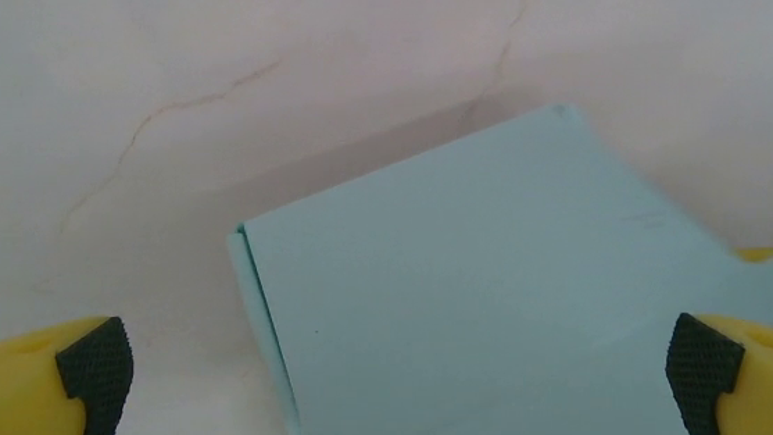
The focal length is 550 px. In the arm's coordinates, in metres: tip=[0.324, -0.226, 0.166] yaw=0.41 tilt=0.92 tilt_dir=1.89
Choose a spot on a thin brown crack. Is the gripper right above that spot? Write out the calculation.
Thin brown crack: pixel (268, 68)
Where the gripper would land: (359, 385)
Offset right in the image ≈ -0.051 m
Offset up in the image ≈ 0.150 m
Image right, in the arm's axes = (cos(yaw), sin(yaw)) = (cos(0.41), sin(0.41)) = (0.917, 0.399)
Image up, in the arm's axes = (-sin(yaw), cos(yaw)) = (-0.399, 0.917)
Move = offset right × image right + offset up × image up = -0.051 × (0.917, 0.399) + 0.150 × (-0.399, 0.917) = (-0.107, 0.117) m
Target = tip + move = (0.324, -0.226) + (-0.107, 0.117) = (0.217, -0.109) m
Length of the move = √((-0.107)² + 0.117²) = 0.159 m
Lined up (within 0.02 m)? 0.159 ≥ 0.02, so no
